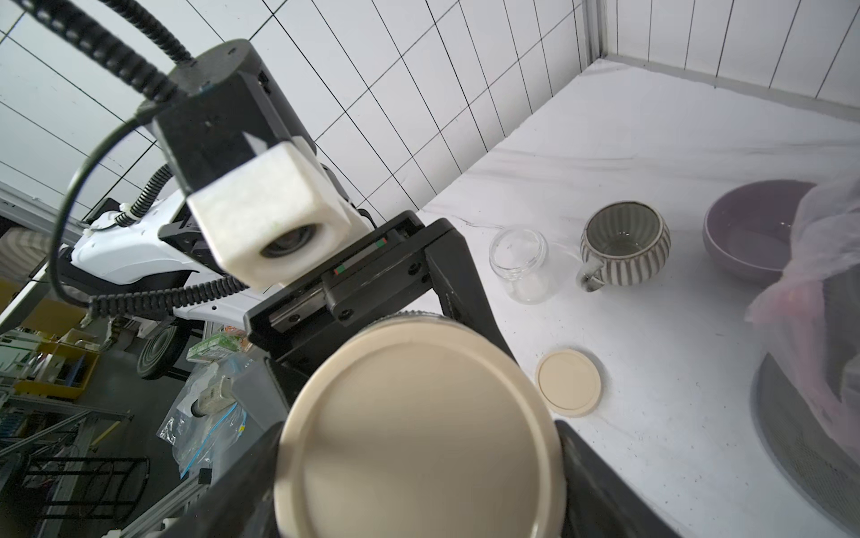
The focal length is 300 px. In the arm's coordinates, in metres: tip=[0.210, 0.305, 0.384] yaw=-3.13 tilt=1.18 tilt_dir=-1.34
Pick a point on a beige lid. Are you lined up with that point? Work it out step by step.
Beige lid: pixel (419, 449)
Spot straight below the gripper: (419, 440)
Gap right in the picture ≈ 0.004 m
Gap up in the picture ≈ -0.003 m
Picture right, in the arm's axes = (cos(yaw), sin(yaw)) = (cos(-3.13), sin(-3.13)) = (-1.000, -0.012)
Picture up, in the arm's axes = (-sin(yaw), cos(yaw)) = (0.012, -1.000)
Move = gap right × picture right + gap up × picture up = 0.004 × (-1.000, -0.012) + (-0.003) × (0.012, -1.000) = (-0.004, 0.003) m
Goal = tip + move = (0.210, 0.305) + (-0.004, 0.003) = (0.206, 0.308) m
Length of the move = √((-0.004)² + 0.003²) = 0.005 m
Lined up (within 0.02 m)? 0.005 < 0.02, so yes
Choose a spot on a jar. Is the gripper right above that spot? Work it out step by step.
Jar: pixel (518, 247)
Spot straight below the gripper: (419, 440)
Gap right in the picture ≈ 0.023 m
Gap up in the picture ≈ 0.284 m
Picture right, in the arm's axes = (cos(yaw), sin(yaw)) = (cos(-3.13), sin(-3.13)) = (-1.000, -0.012)
Picture up, in the arm's axes = (-sin(yaw), cos(yaw)) = (0.012, -1.000)
Move = gap right × picture right + gap up × picture up = 0.023 × (-1.000, -0.012) + 0.284 × (0.012, -1.000) = (-0.020, -0.284) m
Goal = tip + move = (0.210, 0.305) + (-0.020, -0.284) = (0.190, 0.021) m
Length of the move = √((-0.020)² + (-0.284)²) = 0.285 m
Lined up (within 0.02 m)? 0.285 ≥ 0.02, so no
